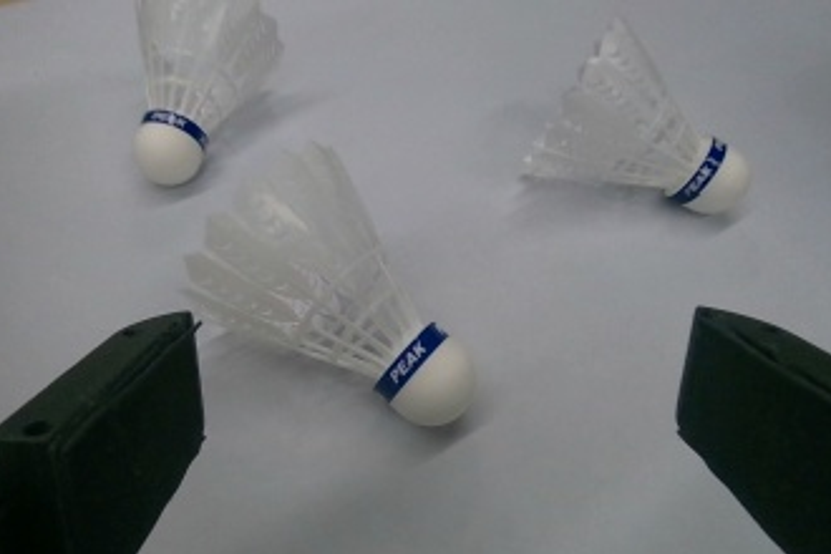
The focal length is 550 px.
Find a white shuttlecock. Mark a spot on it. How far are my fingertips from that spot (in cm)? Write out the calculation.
Where the fingertips would meet: at (429, 338), depth: about 11.4 cm
White shuttlecock: at (620, 139), depth: about 19.7 cm
Forward = object depth - fingertip depth = 19.7 - 11.4 = 8.3 cm
Right of the fingertips: about 7.6 cm
Down from the fingertips: about -6.7 cm
Straight-line distance = sqrt(forward^2 + right^2 + down^2) = sqrt(8.3^2 + 7.6^2 + (-6.7)^2) = 13.1 cm
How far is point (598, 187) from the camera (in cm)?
22.4
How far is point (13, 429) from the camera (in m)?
0.061
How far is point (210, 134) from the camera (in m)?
0.223
